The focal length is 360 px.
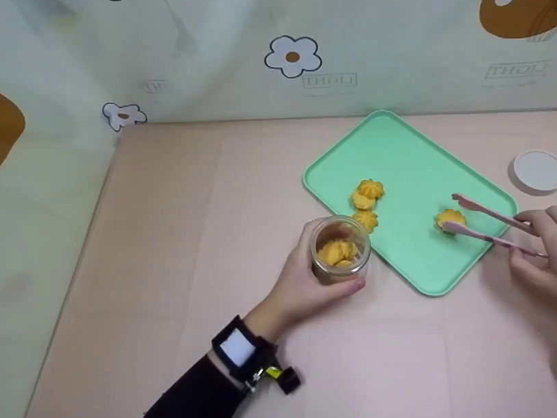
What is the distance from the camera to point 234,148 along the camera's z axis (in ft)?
2.280

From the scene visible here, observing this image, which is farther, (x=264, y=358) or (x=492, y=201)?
(x=492, y=201)

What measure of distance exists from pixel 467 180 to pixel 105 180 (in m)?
0.662

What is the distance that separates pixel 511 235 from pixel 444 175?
0.139 m

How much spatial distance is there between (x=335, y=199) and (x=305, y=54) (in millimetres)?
235

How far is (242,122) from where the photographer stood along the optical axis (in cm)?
73.1

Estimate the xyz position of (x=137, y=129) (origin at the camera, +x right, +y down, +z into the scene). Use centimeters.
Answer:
(-28.8, -16.4, 75.7)

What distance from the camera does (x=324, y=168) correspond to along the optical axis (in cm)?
62.7

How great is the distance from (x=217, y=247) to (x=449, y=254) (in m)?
0.378

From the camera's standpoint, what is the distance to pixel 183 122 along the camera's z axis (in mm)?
742

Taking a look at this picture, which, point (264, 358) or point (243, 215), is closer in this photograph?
point (264, 358)

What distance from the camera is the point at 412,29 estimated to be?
0.479 meters

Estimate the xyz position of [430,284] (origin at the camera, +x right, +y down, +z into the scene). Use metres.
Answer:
(0.226, 0.112, 0.513)

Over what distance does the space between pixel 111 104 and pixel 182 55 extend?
21.2cm

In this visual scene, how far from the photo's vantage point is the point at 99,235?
649mm

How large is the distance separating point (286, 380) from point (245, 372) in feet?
0.181

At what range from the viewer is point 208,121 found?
0.745 metres

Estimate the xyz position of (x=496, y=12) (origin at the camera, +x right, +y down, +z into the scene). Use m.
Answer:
(0.282, -0.252, 0.437)

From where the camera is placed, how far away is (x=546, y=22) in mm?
440

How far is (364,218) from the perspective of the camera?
22.33 inches
